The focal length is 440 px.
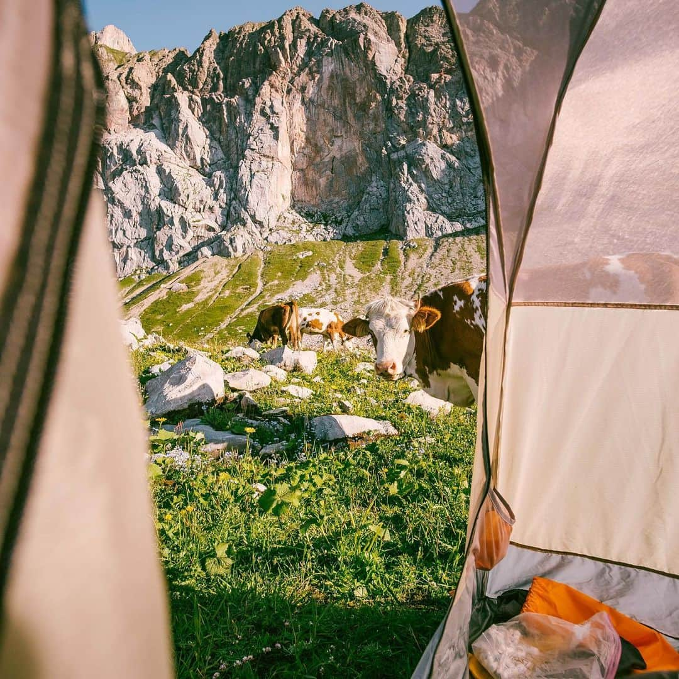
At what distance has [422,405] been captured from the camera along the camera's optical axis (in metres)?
7.16

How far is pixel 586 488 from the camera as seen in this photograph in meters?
3.13

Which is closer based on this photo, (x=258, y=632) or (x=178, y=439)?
(x=258, y=632)

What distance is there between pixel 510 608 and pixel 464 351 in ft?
10.0

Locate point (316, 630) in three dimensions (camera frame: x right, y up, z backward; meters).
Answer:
(-0.14, -1.73, -2.63)

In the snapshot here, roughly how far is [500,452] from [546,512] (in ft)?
2.22

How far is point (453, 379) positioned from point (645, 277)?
301cm

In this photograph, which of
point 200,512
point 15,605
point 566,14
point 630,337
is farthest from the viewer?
point 200,512

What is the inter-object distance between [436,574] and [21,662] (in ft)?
10.9

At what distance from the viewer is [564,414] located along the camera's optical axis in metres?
3.08

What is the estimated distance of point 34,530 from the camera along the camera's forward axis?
16.2 inches

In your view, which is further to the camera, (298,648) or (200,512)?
(200,512)

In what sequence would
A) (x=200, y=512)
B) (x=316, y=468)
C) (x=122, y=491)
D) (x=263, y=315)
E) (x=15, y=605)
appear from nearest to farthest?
1. (x=15, y=605)
2. (x=122, y=491)
3. (x=200, y=512)
4. (x=316, y=468)
5. (x=263, y=315)

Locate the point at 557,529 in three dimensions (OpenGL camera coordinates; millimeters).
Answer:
(1586, -1380, -3213)

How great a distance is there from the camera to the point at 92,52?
0.47 meters

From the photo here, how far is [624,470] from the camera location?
3082mm

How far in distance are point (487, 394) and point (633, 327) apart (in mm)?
1527

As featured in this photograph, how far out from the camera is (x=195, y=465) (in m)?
4.46

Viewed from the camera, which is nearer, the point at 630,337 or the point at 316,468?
the point at 630,337

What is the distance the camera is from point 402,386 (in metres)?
8.59

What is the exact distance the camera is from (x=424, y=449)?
17.5 ft

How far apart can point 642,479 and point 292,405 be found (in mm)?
4919

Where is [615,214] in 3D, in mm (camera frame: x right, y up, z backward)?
(1809, 821, -2891)
